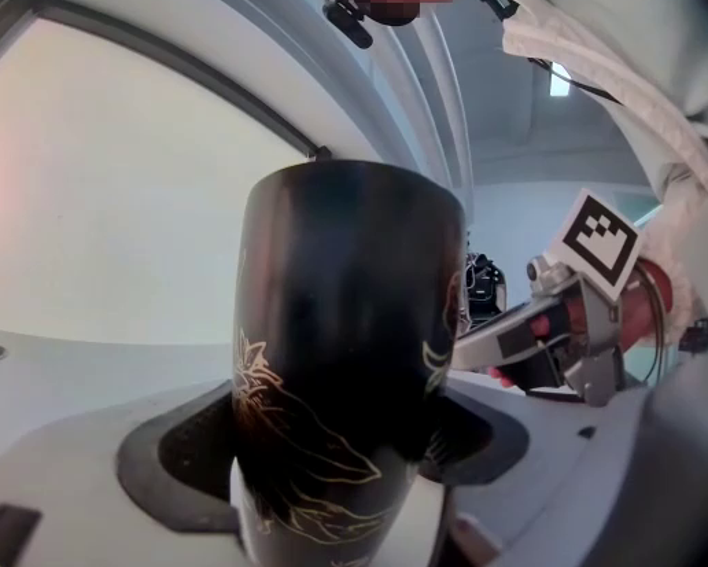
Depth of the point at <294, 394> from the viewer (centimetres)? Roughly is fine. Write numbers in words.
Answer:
seven centimetres
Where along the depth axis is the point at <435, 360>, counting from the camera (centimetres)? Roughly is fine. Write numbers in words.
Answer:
nine centimetres
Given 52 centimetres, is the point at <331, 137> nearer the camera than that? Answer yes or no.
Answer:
no
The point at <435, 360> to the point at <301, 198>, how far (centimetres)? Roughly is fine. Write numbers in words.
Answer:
nine centimetres
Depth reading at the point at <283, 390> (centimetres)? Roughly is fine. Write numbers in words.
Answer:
seven centimetres
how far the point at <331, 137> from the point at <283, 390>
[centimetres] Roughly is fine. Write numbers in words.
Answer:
one hundred twenty-eight centimetres
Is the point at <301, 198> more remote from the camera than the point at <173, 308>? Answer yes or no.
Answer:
no
